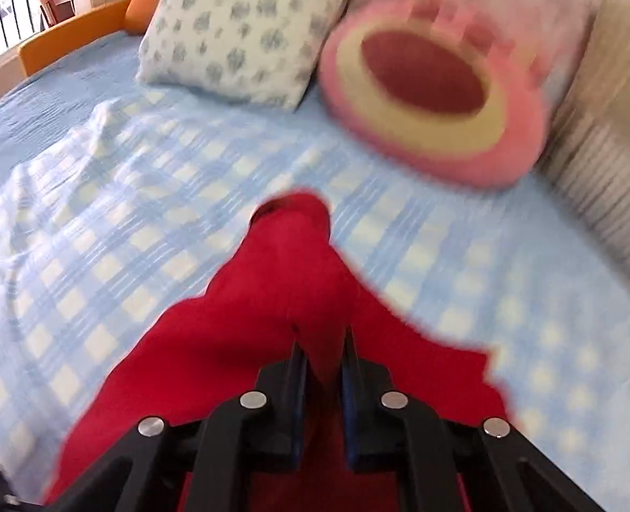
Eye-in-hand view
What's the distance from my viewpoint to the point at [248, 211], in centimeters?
Approximately 33.9 centimeters.
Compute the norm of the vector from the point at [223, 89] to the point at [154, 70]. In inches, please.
Best guess: 7.2 inches.
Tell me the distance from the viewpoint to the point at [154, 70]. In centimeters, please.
Its depth is about 51.0 centimeters.
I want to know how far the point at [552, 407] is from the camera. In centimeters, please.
Its depth is about 22.5 centimeters.
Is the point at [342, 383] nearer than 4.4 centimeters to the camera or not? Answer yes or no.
no
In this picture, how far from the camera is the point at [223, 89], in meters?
I'd say 0.479 meters.
